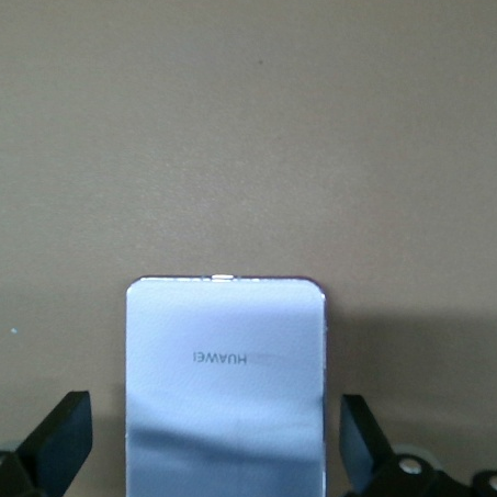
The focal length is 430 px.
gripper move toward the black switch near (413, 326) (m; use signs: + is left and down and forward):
Black switch not visible.
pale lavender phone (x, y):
(224, 392)
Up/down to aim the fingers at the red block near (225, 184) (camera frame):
No red block visible.
